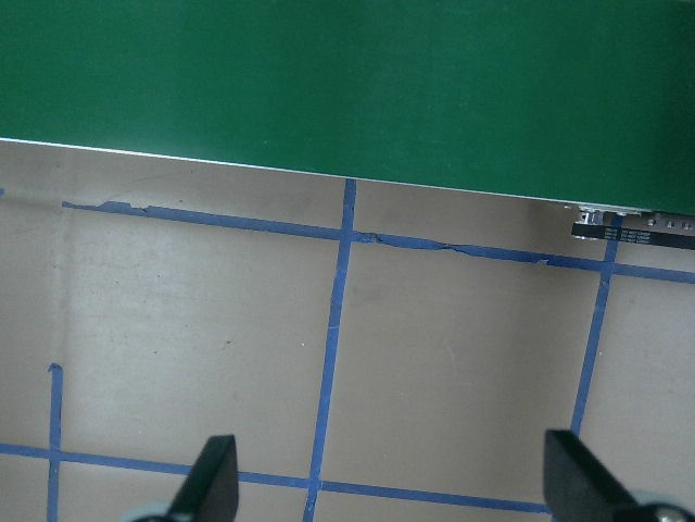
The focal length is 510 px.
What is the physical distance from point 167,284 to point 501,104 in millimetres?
318

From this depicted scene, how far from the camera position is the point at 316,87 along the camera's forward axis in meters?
0.362

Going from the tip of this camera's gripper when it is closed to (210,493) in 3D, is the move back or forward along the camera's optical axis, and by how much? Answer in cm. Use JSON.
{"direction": "back", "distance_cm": 4.1}

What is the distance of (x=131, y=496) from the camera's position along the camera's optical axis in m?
0.486

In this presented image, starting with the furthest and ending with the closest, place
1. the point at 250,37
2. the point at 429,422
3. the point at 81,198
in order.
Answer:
the point at 429,422 > the point at 81,198 > the point at 250,37

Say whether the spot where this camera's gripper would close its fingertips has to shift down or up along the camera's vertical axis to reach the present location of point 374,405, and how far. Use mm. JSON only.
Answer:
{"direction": "down", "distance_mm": 77}

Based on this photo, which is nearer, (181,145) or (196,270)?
(181,145)

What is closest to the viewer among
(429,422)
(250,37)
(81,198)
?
(250,37)

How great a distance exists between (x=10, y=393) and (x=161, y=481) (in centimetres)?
16.3

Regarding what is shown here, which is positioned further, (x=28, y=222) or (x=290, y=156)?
(x=28, y=222)

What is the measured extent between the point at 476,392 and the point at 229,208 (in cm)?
28.2

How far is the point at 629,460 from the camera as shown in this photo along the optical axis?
0.485 meters

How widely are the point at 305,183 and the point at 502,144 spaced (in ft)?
0.554

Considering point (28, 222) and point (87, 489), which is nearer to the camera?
point (28, 222)

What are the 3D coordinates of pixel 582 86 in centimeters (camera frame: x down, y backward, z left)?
(-12.6, -36.4, -16.8)

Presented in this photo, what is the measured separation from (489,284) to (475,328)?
0.142 ft

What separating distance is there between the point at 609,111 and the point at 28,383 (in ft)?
1.788

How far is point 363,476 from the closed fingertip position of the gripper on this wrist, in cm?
35.7

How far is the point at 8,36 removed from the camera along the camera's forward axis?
1.167 ft

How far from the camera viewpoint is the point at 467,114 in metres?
0.365

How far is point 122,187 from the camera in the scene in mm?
443

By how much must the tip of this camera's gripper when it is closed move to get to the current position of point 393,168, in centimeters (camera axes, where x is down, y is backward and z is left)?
(-12.6, -20.9, -2.0)

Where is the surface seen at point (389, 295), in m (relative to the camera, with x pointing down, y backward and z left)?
(0.031, -0.460, -0.036)

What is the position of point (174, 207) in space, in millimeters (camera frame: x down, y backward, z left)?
(-48, -446, 155)

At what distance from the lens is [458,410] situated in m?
0.476

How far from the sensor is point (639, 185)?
372mm

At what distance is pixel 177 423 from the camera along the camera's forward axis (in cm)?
47.5
